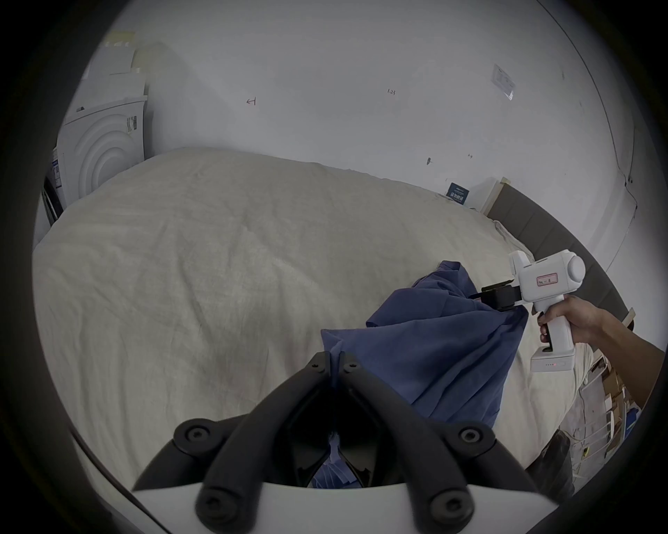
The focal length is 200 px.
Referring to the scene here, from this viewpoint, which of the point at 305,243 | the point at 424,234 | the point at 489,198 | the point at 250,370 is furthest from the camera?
the point at 489,198

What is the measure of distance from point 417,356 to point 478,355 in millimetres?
80

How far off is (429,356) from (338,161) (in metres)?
0.990

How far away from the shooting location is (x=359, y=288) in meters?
0.294

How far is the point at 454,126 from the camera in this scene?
0.786 meters

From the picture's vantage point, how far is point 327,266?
1.020 feet

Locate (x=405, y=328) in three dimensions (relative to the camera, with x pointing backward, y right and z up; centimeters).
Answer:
(-17.4, 6.7, -5.7)

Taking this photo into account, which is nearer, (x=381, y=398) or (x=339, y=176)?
(x=381, y=398)

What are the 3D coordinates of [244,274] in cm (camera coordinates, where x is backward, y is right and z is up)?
(-25.4, -12.3, -0.9)

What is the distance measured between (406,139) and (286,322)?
1072 mm

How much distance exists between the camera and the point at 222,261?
0.257 meters

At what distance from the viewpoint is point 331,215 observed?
0.436 meters

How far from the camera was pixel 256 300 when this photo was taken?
0.763 ft

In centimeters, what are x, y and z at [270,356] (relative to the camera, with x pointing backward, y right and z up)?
(-18.8, -6.7, -9.4)

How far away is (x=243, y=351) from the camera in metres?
0.183

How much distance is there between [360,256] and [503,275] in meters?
0.516

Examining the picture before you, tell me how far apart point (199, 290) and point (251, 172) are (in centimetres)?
47.4

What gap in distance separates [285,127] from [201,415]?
1058 mm

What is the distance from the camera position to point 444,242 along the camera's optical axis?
50.7cm

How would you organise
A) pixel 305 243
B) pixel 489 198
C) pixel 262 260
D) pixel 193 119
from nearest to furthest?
pixel 262 260
pixel 305 243
pixel 193 119
pixel 489 198

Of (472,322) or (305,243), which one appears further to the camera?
(305,243)

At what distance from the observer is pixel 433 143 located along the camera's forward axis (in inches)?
34.33

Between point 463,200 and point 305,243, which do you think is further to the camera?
point 463,200
